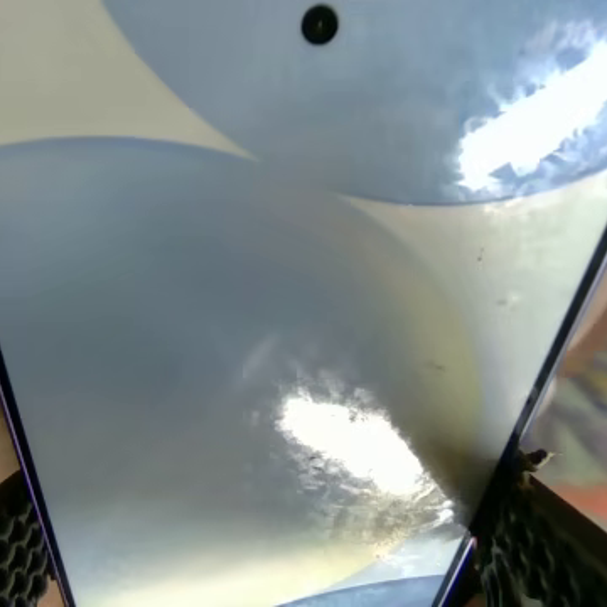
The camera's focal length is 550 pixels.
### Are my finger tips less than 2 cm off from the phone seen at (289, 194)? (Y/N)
N

